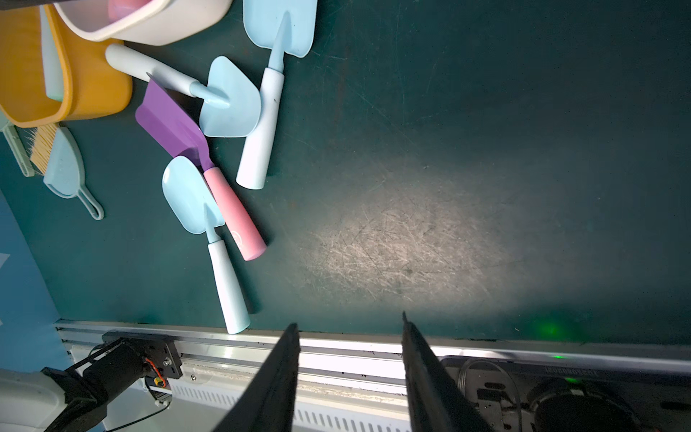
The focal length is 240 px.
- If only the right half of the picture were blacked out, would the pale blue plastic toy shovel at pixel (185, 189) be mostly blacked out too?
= no
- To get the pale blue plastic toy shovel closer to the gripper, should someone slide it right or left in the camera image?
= right
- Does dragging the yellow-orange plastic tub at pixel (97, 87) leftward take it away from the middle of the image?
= yes
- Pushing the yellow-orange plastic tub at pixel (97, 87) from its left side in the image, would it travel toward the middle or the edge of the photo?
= the middle
